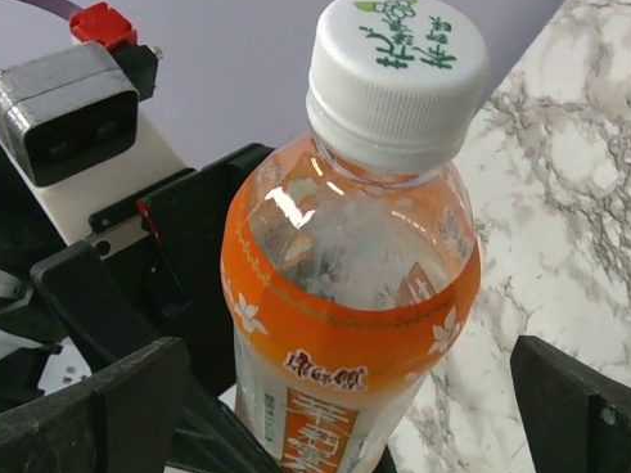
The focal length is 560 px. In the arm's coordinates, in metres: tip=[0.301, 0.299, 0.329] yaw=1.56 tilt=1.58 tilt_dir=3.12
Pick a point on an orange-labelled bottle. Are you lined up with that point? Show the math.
Orange-labelled bottle: pixel (350, 258)
Spot straight below the gripper: (346, 345)
Error right in the picture: about 0.034 m
Error up in the picture: about -0.009 m (as if seen from straight overhead; perspective puts the point's pixel above the landing spot)
Picture right, in the arm's axes = (cos(yaw), sin(yaw)) = (cos(1.56), sin(1.56)) = (0.011, 1.000)
Picture up, in the arm's axes = (-sin(yaw), cos(yaw)) = (-1.000, 0.011)
Move = error right * picture right + error up * picture up = 0.034 * (0.011, 1.000) + (-0.009) * (-1.000, 0.011) = (0.009, 0.034) m
Target = tip + move = (0.301, 0.299) + (0.009, 0.034) = (0.310, 0.333) m
Distance to move = sqrt(0.009^2 + 0.034^2) = 0.035 m
Lined up (within 0.02 m)? 0.035 >= 0.02, so no
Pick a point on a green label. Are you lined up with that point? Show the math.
Green label: pixel (406, 48)
Spot straight below the gripper: (346, 345)
Error right in the picture: about 0.071 m
Error up in the picture: about 0.000 m
Picture right, in the arm's axes = (cos(yaw), sin(yaw)) = (cos(1.56), sin(1.56)) = (0.011, 1.000)
Picture up, in the arm's axes = (-sin(yaw), cos(yaw)) = (-1.000, 0.011)
Move = error right * picture right + error up * picture up = 0.071 * (0.011, 1.000) + 0.000 * (-1.000, 0.011) = (0.001, 0.071) m
Target = tip + move = (0.301, 0.299) + (0.001, 0.071) = (0.302, 0.370) m
Distance to move = sqrt(0.001^2 + 0.071^2) = 0.071 m
Lined up (within 0.02 m)? 0.071 >= 0.02, so no
